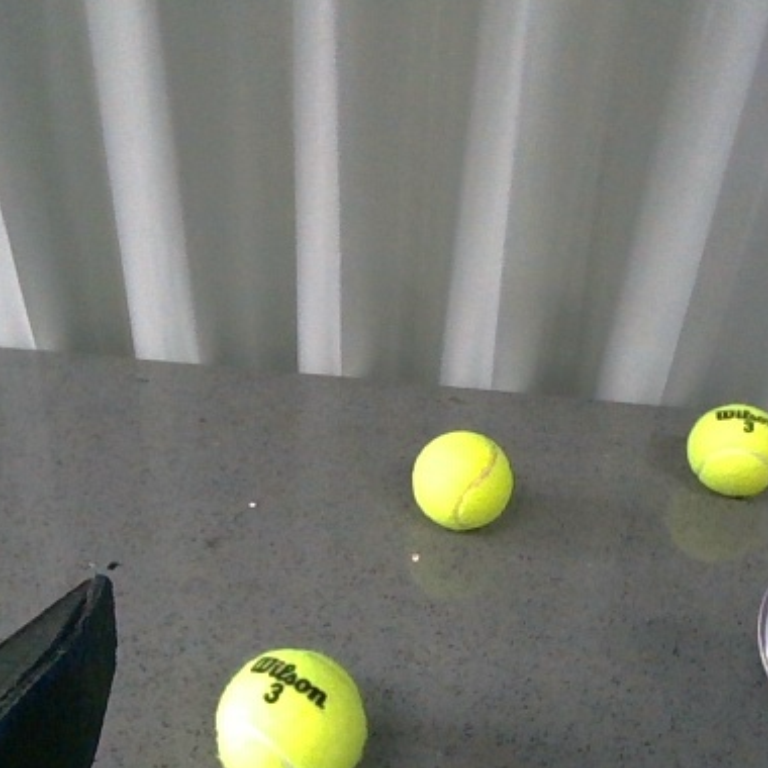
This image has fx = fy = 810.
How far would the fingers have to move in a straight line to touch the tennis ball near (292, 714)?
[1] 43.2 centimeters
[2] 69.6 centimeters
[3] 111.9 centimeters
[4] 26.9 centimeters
[4] 26.9 centimeters
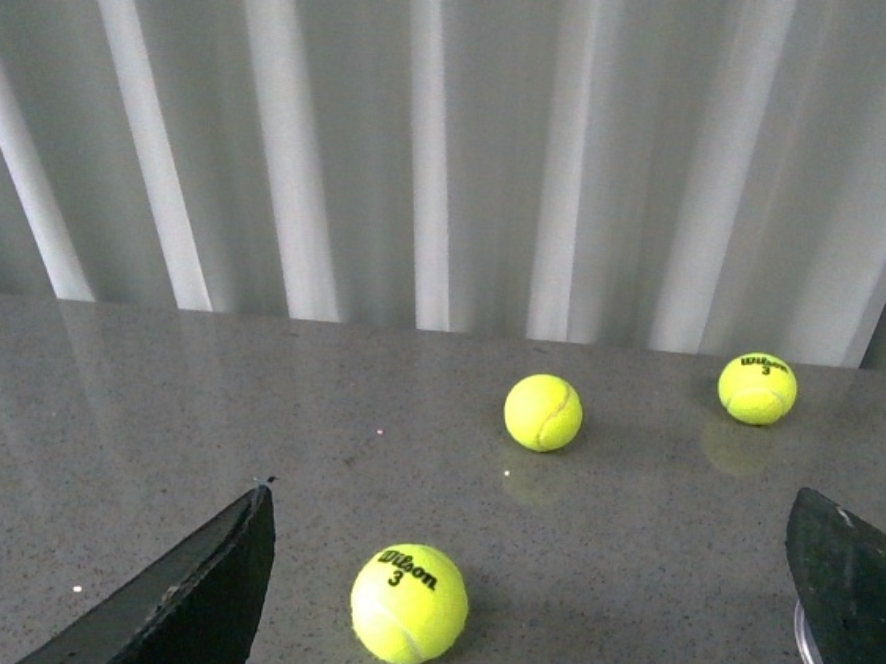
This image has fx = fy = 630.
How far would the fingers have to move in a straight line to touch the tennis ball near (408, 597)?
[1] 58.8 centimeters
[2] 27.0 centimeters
[2] 27.0 centimeters
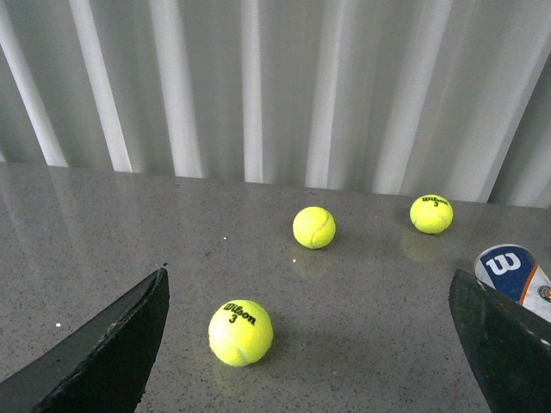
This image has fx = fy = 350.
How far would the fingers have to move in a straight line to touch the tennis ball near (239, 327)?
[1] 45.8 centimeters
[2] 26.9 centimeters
[2] 26.9 centimeters
